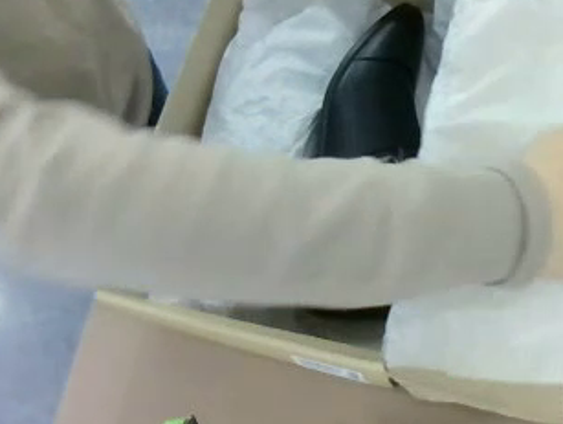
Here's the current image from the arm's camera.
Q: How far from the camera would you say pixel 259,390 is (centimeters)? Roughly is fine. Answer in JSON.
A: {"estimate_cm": 52}
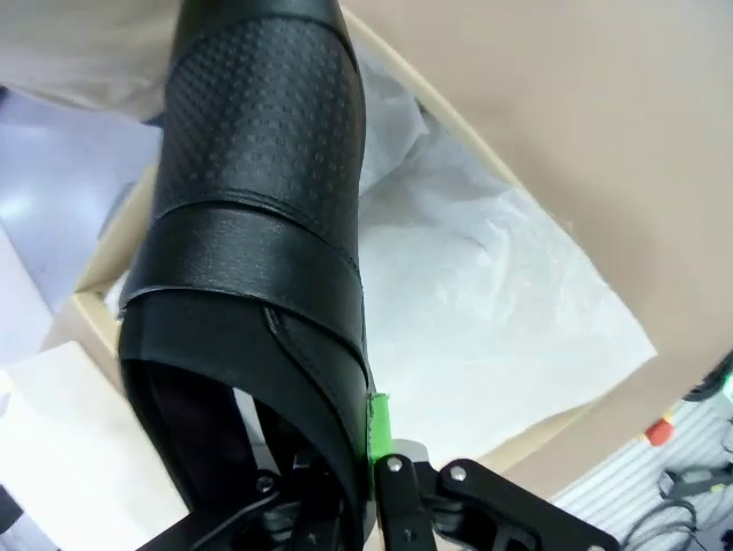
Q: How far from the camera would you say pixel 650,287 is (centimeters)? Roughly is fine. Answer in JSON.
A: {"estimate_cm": 32}
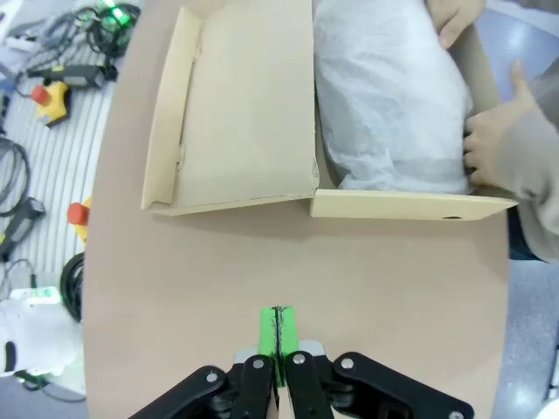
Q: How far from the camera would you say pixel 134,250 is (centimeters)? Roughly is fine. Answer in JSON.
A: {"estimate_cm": 42}
